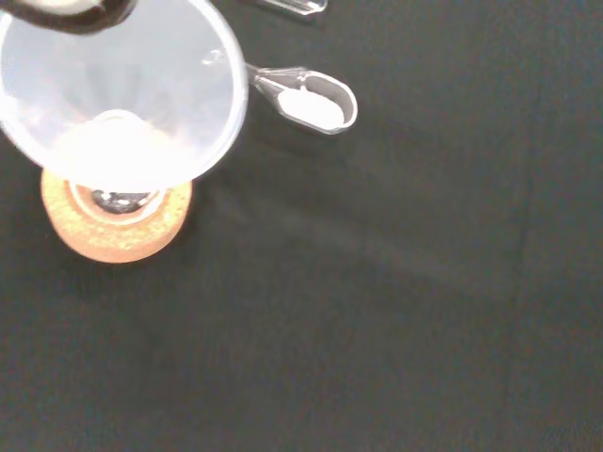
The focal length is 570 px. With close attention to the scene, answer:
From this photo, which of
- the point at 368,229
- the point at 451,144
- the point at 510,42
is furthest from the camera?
the point at 510,42

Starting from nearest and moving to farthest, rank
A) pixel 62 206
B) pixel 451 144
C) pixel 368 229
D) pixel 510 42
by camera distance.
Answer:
1. pixel 62 206
2. pixel 368 229
3. pixel 451 144
4. pixel 510 42

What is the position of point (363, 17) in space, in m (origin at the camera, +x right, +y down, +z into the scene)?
(0.045, -0.159, 0.439)

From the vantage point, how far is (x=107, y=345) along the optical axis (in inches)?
12.76

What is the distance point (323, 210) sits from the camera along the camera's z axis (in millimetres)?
384

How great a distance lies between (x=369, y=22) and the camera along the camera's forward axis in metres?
0.44

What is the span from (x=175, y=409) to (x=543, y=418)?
240mm

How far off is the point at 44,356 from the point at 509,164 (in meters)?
0.34

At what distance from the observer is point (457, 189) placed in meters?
0.42

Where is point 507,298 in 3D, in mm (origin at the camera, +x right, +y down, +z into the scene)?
(142, 51, 405)

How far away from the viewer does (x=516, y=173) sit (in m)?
0.44

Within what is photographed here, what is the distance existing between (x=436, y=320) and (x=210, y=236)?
0.523ft

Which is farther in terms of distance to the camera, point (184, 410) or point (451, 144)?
point (451, 144)

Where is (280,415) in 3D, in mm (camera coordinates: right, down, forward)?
(-14, 111, 339)

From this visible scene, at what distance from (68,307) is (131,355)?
4.4 cm

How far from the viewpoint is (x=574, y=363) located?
406 mm

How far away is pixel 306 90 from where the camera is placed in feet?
1.31

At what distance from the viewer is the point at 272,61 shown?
406 millimetres

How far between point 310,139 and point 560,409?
249 mm

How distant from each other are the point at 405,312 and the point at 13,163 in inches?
10.12

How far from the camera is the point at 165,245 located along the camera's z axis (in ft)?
1.11

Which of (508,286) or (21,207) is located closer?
(21,207)

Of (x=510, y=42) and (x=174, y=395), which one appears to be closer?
(x=174, y=395)
